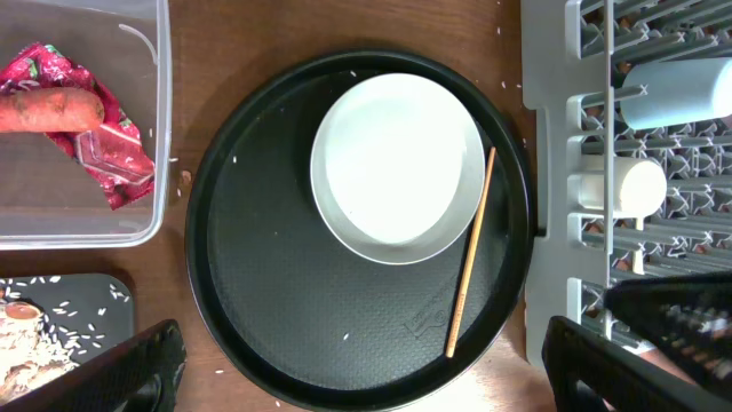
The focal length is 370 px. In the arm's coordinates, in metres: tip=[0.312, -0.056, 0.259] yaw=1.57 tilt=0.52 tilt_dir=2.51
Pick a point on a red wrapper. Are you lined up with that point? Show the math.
Red wrapper: at (105, 149)
Going straight down, the gripper lands at: (274, 228)
Offset right in the picture ≈ -0.132 m
Offset up in the picture ≈ 0.067 m
Picture right, in the arm's axes = (cos(yaw), sin(yaw)) = (cos(1.57), sin(1.57)) = (0.001, 1.000)
Picture up, in the arm's axes = (-sin(yaw), cos(yaw)) = (-1.000, 0.001)
Move = offset right · picture right + offset up · picture up = -0.132 · (0.001, 1.000) + 0.067 · (-1.000, 0.001) = (-0.067, -0.132) m
Goal = tip + move = (0.312, -0.056) + (-0.067, -0.132) = (0.245, -0.188) m
Length of the move = √((-0.067)² + (-0.132)²) = 0.148 m
Lined up (within 0.02 m)? 0.148 ≥ 0.02, so no
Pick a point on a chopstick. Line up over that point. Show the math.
Chopstick: at (492, 156)
Going straight down, the gripper lands at: (274, 228)
Offset right in the picture ≈ 0.237 m
Offset up in the picture ≈ 0.077 m
Picture right, in the arm's axes = (cos(yaw), sin(yaw)) = (cos(1.57), sin(1.57)) = (0.001, 1.000)
Picture up, in the arm's axes = (-sin(yaw), cos(yaw)) = (-1.000, 0.001)
Move = offset right · picture right + offset up · picture up = 0.237 · (0.001, 1.000) + 0.077 · (-1.000, 0.001) = (-0.077, 0.237) m
Goal = tip + move = (0.312, -0.056) + (-0.077, 0.237) = (0.235, 0.181) m
Length of the move = √((-0.077)² + 0.237²) = 0.249 m
Lined up before moving (within 0.02 m)? 0.249 ≥ 0.02, so no
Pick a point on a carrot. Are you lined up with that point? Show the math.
Carrot: at (60, 109)
Going straight down, the gripper lands at: (274, 228)
Offset right in the picture ≈ -0.153 m
Offset up in the picture ≈ 0.093 m
Picture right, in the arm's axes = (cos(yaw), sin(yaw)) = (cos(1.57), sin(1.57)) = (0.001, 1.000)
Picture up, in the arm's axes = (-sin(yaw), cos(yaw)) = (-1.000, 0.001)
Move = offset right · picture right + offset up · picture up = -0.153 · (0.001, 1.000) + 0.093 · (-1.000, 0.001) = (-0.093, -0.153) m
Goal = tip + move = (0.312, -0.056) + (-0.093, -0.153) = (0.219, -0.209) m
Length of the move = √((-0.093)² + (-0.153)²) = 0.179 m
Lined up (within 0.02 m)? 0.179 ≥ 0.02, so no
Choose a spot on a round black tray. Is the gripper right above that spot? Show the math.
Round black tray: at (326, 321)
Going straight down, the gripper lands at: (274, 228)
Offset right in the picture ≈ 0.051 m
Offset up in the picture ≈ -0.093 m
Picture right, in the arm's axes = (cos(yaw), sin(yaw)) = (cos(1.57), sin(1.57)) = (0.001, 1.000)
Picture up, in the arm's axes = (-sin(yaw), cos(yaw)) = (-1.000, 0.001)
Move = offset right · picture right + offset up · picture up = 0.051 · (0.001, 1.000) + (-0.093) · (-1.000, 0.001) = (0.093, 0.051) m
Goal = tip + move = (0.312, -0.056) + (0.093, 0.051) = (0.405, -0.005) m
Length of the move = √(0.093² + 0.051²) = 0.106 m
Lined up (within 0.02 m)? 0.106 ≥ 0.02, so no
